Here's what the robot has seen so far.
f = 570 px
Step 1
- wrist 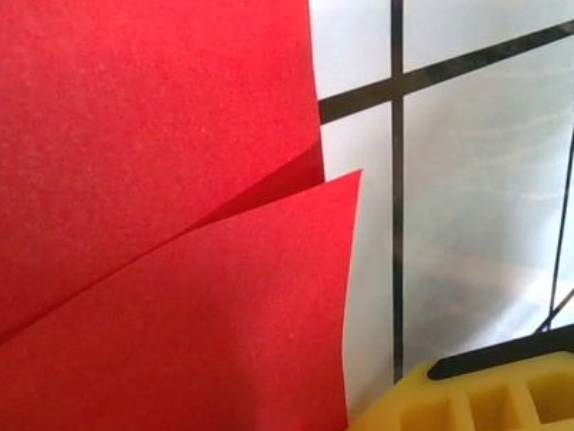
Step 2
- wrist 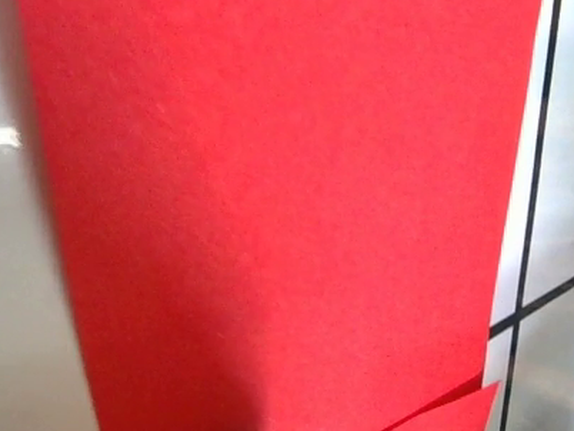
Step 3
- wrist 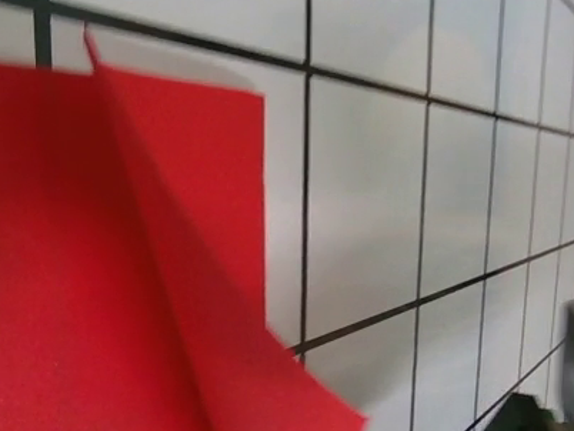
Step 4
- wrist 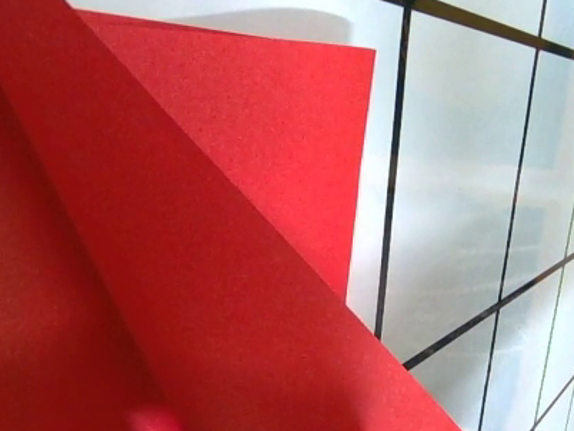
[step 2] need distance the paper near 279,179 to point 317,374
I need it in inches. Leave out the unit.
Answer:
1.5
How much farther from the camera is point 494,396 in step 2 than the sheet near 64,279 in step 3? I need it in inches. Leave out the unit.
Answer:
1.1
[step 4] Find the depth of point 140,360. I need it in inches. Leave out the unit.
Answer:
3.4
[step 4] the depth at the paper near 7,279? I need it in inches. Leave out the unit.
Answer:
2.7
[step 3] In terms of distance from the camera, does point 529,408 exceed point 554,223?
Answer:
No.
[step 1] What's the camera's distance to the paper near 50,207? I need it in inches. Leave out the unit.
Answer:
2.4
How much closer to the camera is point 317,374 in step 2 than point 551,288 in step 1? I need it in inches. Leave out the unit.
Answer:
4.2
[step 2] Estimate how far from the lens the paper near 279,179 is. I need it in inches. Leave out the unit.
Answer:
3.4
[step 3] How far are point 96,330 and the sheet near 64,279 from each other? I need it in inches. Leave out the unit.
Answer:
0.6
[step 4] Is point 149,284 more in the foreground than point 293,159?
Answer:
Yes.
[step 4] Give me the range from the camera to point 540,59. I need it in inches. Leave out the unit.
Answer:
8.6
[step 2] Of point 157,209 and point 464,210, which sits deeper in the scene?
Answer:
point 464,210
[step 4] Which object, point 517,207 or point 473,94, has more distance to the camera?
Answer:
point 517,207
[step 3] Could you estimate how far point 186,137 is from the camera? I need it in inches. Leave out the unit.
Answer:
6.2
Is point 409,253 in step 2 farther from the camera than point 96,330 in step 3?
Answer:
No.
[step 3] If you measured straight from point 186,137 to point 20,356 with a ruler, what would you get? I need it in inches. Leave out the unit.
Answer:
2.8
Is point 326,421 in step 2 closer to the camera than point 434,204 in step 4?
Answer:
Yes.
